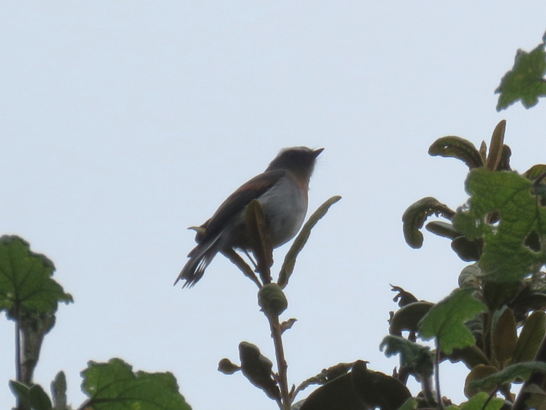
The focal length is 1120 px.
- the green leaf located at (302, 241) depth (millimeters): 760
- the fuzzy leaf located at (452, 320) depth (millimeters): 635
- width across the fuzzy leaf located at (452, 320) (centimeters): 3.6
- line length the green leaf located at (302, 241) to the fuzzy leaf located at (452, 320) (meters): 0.155
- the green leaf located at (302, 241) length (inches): 2.8
